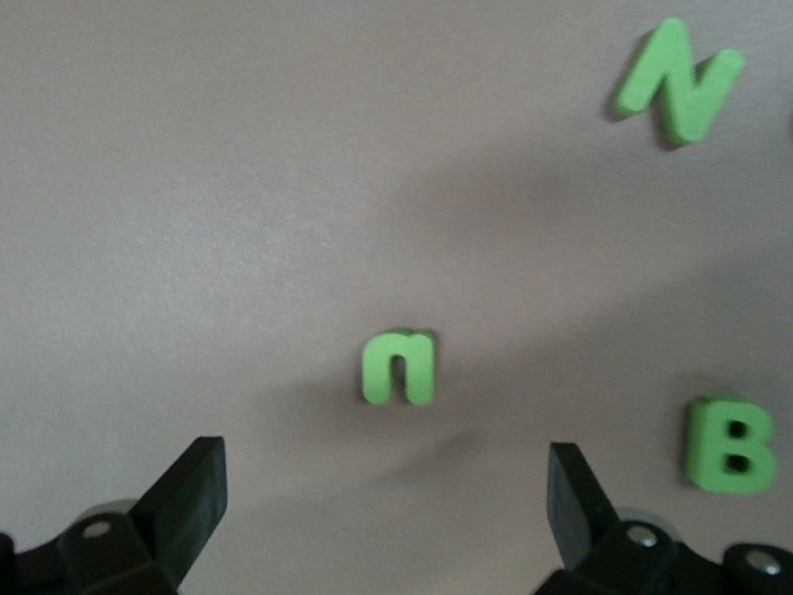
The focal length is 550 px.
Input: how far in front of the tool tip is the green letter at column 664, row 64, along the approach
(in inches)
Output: 1.0
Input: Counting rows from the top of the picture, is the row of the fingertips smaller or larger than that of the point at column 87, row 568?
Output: smaller
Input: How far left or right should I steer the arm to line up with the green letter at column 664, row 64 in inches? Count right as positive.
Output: 3.5
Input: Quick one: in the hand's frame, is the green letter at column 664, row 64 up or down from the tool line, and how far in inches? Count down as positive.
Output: -4.9
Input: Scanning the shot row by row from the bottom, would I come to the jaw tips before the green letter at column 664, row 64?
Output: yes
